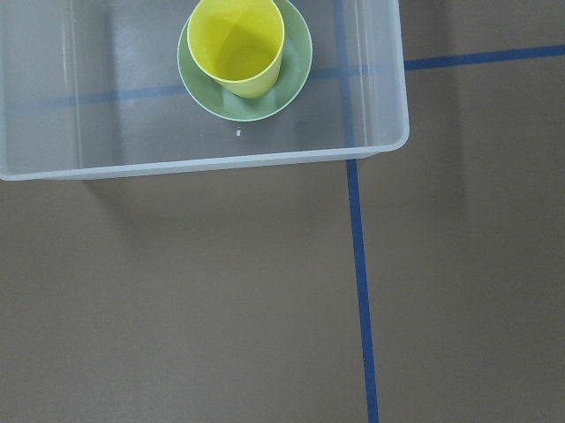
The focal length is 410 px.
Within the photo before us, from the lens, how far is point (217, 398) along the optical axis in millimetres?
404

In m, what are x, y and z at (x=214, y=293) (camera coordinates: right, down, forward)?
(-0.067, 0.079, 0.404)

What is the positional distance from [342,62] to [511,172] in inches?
7.57

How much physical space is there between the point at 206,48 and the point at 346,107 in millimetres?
141

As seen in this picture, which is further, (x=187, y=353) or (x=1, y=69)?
(x=187, y=353)

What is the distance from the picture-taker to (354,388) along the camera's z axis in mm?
396

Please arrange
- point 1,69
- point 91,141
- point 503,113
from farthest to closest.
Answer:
point 91,141
point 503,113
point 1,69

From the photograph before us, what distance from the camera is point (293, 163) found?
1.311 feet

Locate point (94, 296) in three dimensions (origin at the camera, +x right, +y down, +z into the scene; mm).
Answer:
(-190, 83, 412)

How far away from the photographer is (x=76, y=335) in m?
0.41

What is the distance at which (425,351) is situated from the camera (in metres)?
0.39

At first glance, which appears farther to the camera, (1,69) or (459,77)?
(459,77)

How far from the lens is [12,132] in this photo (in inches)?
13.51

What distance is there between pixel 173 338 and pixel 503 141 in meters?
0.37

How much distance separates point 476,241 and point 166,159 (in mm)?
310

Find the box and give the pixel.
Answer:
[388, 97]

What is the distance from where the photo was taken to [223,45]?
1.245ft

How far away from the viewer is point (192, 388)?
1.330 ft
